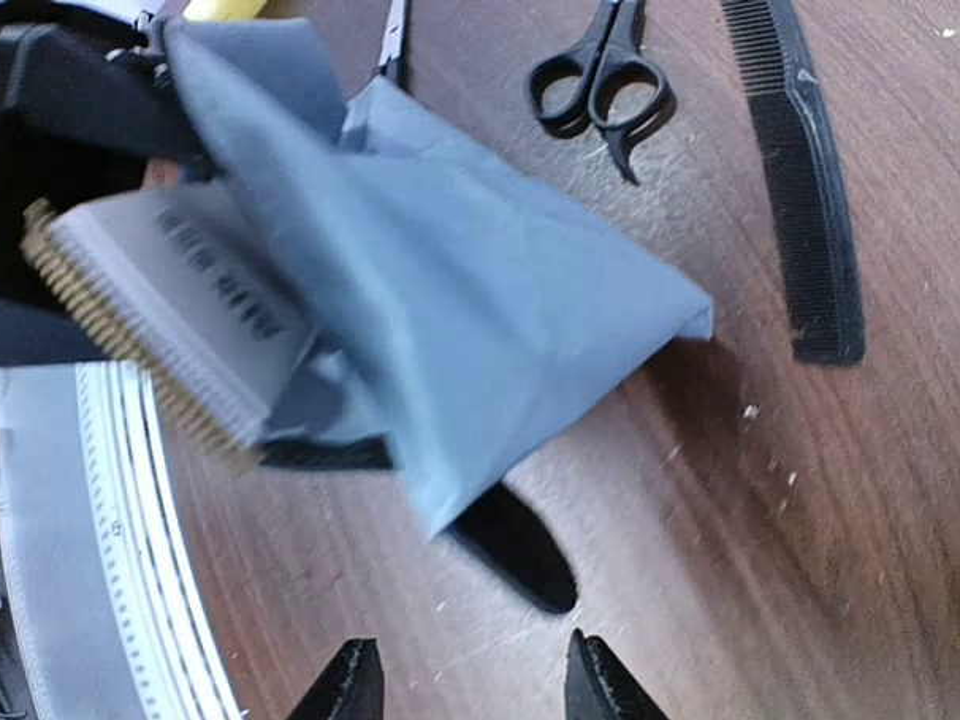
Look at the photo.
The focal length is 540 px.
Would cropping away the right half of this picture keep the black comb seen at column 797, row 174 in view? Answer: no
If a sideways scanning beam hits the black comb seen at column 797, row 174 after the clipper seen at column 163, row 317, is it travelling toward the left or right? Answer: right
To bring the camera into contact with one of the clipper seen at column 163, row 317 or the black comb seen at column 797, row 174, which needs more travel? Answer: the black comb
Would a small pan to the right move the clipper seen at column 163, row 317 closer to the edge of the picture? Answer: yes
